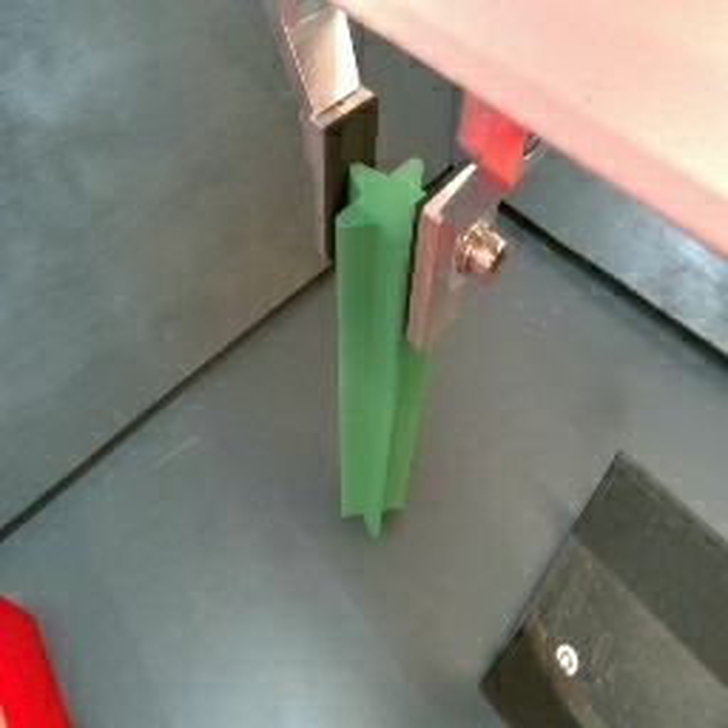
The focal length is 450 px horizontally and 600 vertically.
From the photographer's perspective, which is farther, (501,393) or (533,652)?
(501,393)

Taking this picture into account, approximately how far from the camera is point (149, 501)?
25.2 cm

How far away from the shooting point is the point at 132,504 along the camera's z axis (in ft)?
0.824

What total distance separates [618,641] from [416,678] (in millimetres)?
95

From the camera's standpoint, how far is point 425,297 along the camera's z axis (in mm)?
121

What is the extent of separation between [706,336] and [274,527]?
288 millimetres

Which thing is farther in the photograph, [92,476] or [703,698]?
[92,476]

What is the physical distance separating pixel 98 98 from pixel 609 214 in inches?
13.41

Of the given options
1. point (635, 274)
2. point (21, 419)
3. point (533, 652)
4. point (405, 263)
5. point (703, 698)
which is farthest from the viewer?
point (635, 274)

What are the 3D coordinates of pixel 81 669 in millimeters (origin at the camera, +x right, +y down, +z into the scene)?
(-131, 109, 211)

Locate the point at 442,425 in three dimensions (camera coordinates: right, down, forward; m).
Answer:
(0.053, 0.027, 0.272)

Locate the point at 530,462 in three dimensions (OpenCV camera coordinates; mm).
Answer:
(102, 42, 259)

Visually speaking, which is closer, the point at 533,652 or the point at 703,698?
the point at 533,652

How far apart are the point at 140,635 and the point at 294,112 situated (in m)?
0.261

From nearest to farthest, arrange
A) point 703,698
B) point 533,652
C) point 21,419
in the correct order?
point 533,652 < point 703,698 < point 21,419

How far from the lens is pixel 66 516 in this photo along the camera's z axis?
248 millimetres

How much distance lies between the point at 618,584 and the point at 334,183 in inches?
7.88

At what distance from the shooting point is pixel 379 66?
1.129 feet

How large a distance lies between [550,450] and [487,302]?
9.5 centimetres

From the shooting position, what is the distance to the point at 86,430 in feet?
0.839

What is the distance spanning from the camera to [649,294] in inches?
11.98

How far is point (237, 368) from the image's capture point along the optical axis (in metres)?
0.296

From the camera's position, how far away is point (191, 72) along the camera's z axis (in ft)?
0.917
